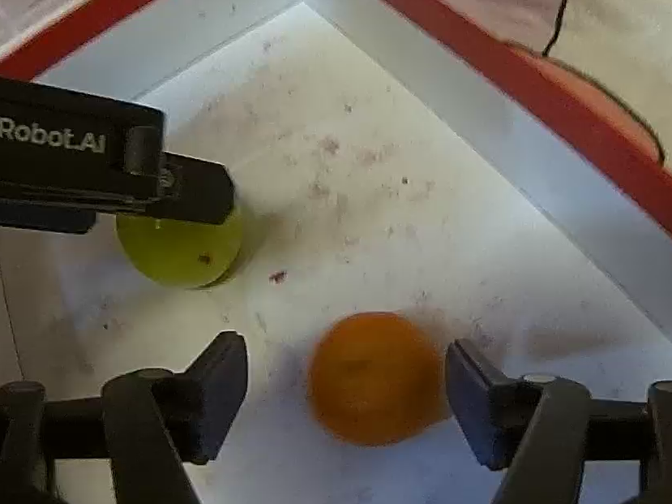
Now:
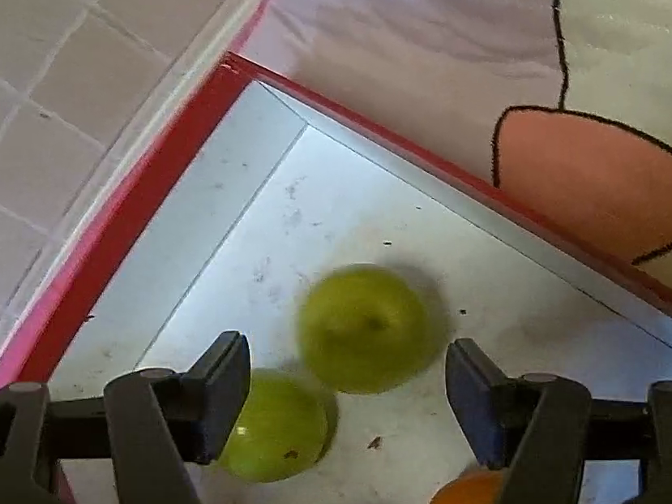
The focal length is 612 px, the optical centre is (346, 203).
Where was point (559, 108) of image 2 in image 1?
[543, 54]
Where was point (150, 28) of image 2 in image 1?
out of view
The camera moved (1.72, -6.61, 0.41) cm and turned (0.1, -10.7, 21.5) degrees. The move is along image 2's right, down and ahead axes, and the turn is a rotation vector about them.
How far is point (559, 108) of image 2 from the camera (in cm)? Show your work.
In image 1: (543, 54)
Lens distortion: too large to triangulate
Depth ≈ 24.4 cm
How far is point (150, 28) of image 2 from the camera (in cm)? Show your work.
In image 1: out of view, so can't triangulate
Depth ≈ 37.7 cm
